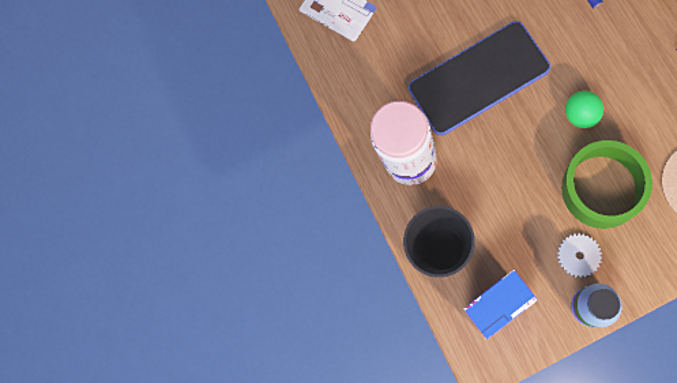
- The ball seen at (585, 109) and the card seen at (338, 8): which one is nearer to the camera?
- The ball
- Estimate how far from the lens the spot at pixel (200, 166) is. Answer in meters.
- About 1.85 m
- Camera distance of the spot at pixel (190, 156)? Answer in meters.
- About 1.86 m
